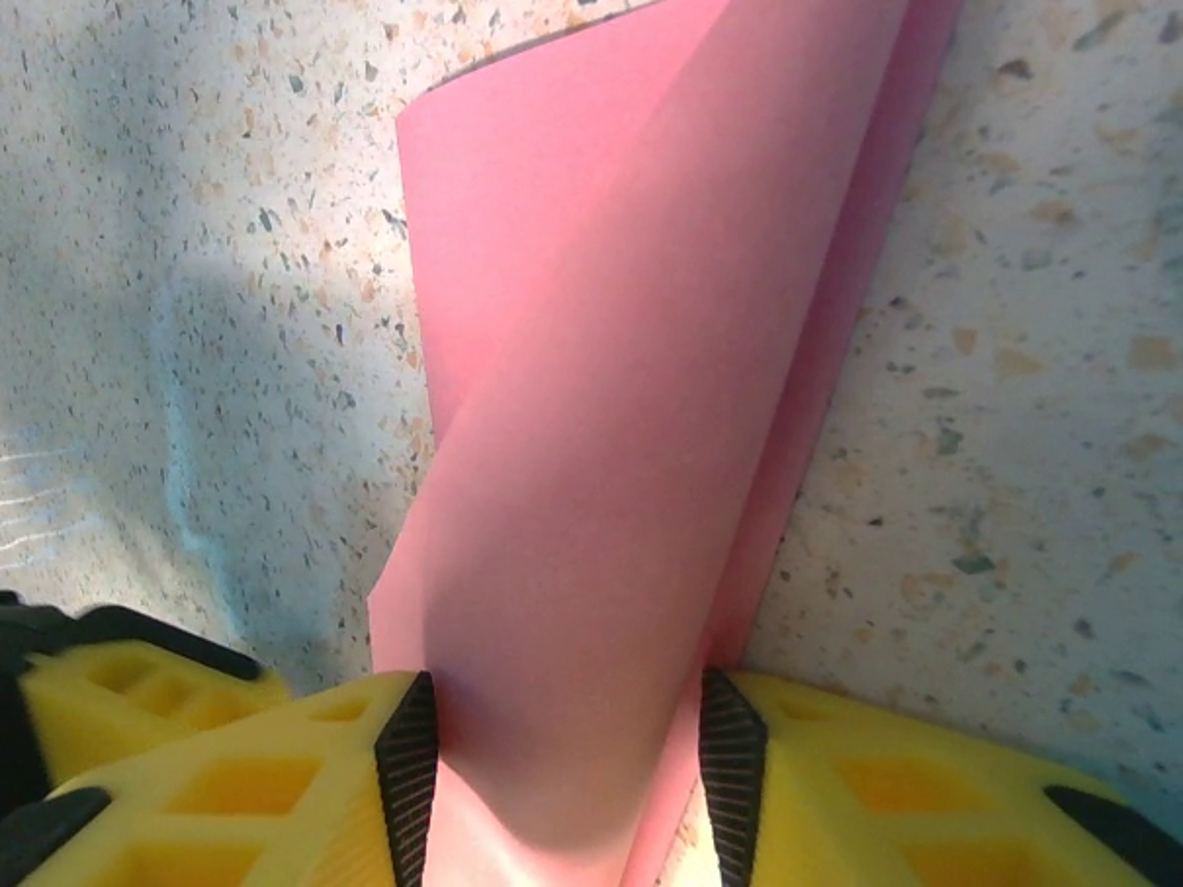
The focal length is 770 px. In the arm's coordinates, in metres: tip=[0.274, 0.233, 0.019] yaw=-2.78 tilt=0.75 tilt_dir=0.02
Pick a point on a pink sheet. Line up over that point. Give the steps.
Pink sheet: at (632, 194)
Where the gripper would land: (571, 710)
Offset right in the picture: about 0.005 m
Offset up in the picture: about 0.060 m
Picture right, in the arm's axes = (cos(yaw), sin(yaw)) = (cos(-2.78), sin(-2.78)) = (-0.935, -0.354)
Picture up, in the arm's axes = (-sin(yaw), cos(yaw)) = (0.354, -0.935)
Move = offset right * picture right + offset up * picture up = 0.005 * (-0.935, -0.354) + 0.060 * (0.354, -0.935) = (0.017, -0.058) m
Target = tip + move = (0.274, 0.233) + (0.017, -0.058) = (0.291, 0.175) m
Distance to move = sqrt(0.017^2 + (-0.058)^2) = 0.060 m
Lined up already (within 0.02 m)? 0.060 >= 0.02, so no
